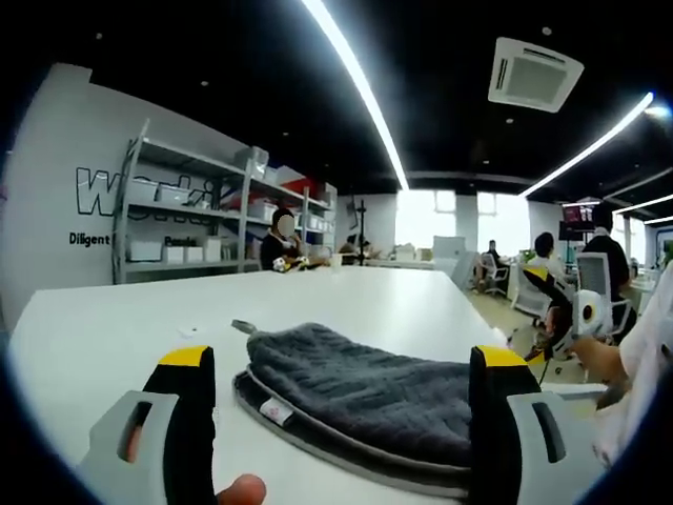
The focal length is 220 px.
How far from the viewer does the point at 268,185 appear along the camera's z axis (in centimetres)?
297.7

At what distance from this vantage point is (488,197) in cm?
513.0

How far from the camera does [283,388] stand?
0.188 metres

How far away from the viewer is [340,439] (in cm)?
13.6

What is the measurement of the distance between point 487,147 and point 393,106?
6.638 feet

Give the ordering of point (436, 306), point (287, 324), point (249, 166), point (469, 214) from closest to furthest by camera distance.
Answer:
1. point (287, 324)
2. point (436, 306)
3. point (249, 166)
4. point (469, 214)

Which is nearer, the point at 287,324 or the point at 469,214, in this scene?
the point at 287,324

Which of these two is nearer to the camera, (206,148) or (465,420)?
(465,420)

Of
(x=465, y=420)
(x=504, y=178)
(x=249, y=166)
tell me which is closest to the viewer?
(x=465, y=420)

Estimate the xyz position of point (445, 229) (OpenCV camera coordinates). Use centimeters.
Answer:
(284.9, -61.9, 559.1)

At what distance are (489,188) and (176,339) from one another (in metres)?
6.709

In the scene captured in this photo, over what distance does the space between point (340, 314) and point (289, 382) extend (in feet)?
1.258

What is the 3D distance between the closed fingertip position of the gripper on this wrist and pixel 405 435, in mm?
109

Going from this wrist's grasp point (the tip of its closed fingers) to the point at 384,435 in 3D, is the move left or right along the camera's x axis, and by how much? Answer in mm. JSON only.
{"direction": "right", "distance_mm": 38}

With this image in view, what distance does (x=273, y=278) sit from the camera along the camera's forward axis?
1.156 meters

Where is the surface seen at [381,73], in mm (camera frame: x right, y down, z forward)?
(460, -2034, 1896)

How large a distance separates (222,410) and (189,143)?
3.158 m

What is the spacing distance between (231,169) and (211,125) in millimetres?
1072

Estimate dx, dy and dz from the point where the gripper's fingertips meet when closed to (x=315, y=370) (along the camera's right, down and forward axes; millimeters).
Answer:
(-26, 88, 111)

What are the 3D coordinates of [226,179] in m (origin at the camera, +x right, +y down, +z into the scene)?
(-1.573, -1.010, 2.678)

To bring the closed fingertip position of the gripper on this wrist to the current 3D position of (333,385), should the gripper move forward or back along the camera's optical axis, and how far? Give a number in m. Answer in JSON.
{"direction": "forward", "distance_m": 0.083}

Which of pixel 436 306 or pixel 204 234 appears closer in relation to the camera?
pixel 436 306

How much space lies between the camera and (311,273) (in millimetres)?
1462

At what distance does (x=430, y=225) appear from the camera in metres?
5.756

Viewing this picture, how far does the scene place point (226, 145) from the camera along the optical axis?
2800 mm

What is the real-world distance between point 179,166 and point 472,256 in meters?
2.910

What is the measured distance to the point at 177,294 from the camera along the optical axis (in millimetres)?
594
